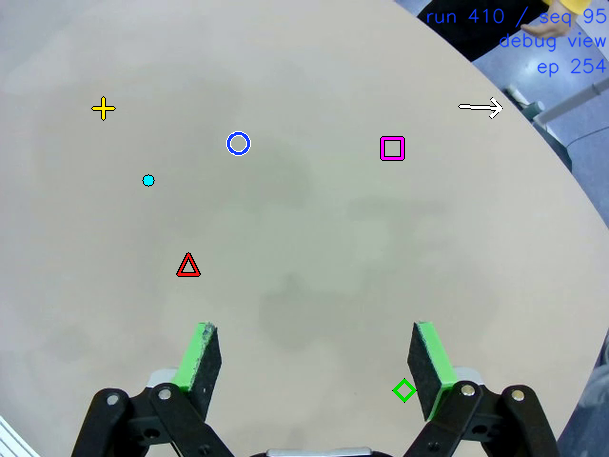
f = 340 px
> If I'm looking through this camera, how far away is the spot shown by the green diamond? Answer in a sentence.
Relative to the camera, the spot shown by the green diamond sits at a depth of 26.5 cm.
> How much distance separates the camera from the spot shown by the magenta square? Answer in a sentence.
Measured from the camera, the spot shown by the magenta square is 28.8 cm away.
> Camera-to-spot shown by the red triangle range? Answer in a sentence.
The distance from the camera to the spot shown by the red triangle is 24.8 cm.
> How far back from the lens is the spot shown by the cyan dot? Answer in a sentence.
The estimated depth of the spot shown by the cyan dot from the camera is 24.9 cm.
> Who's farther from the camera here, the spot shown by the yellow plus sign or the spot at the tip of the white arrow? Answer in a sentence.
Of the spot shown by the yellow plus sign and the spot at the tip of the white arrow, the one with the larger depth is the spot at the tip of the white arrow.
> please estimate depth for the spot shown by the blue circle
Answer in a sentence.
The picture puts the spot shown by the blue circle at a depth of 26.5 cm.
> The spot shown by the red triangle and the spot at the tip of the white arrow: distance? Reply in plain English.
Straight-line distance, the spot shown by the red triangle to the spot at the tip of the white arrow: 35.2 cm.
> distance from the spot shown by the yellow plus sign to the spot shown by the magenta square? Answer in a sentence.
The spot shown by the magenta square lies at a distance from the spot shown by the yellow plus sign of about 25.6 cm.
